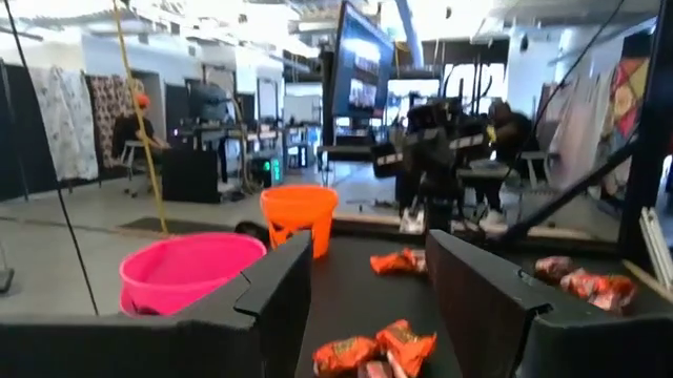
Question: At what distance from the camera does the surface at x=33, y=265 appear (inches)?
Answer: Around 105 in

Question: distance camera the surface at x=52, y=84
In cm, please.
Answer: Around 411 cm

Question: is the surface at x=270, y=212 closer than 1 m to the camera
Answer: Yes

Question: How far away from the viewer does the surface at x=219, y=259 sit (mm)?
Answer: Around 433 mm

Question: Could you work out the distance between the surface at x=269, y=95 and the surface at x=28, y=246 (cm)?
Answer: Around 322 cm

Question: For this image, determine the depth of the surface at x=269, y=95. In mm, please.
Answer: Around 4926 mm

